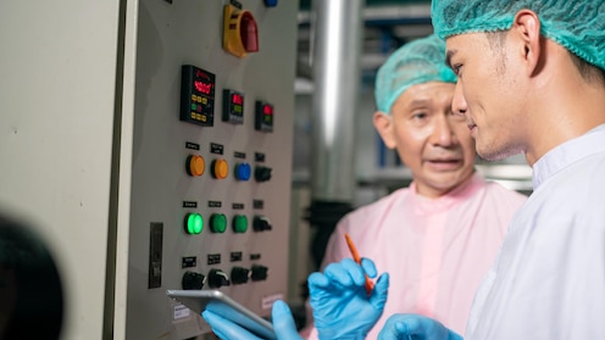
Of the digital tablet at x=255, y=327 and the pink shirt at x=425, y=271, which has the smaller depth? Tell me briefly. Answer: The digital tablet, by the look of it.
